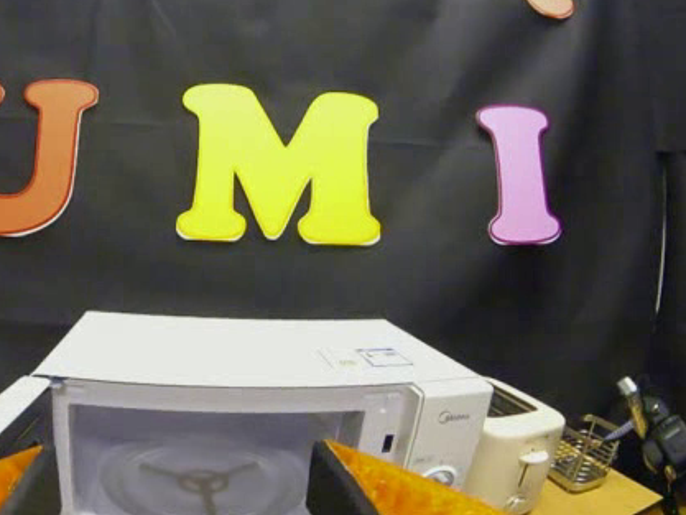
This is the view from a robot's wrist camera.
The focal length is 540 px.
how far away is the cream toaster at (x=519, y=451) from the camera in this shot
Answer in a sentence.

That's 19.8 inches.

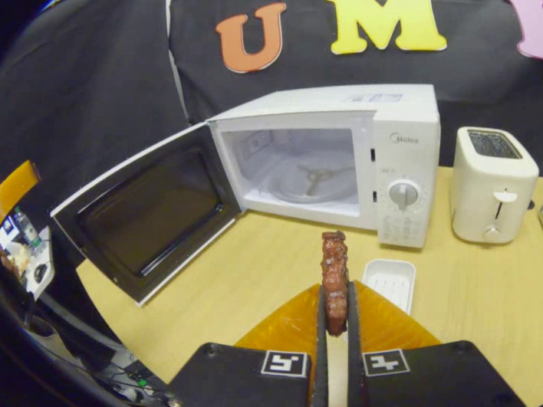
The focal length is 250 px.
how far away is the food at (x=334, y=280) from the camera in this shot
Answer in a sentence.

That's 5.0 inches.

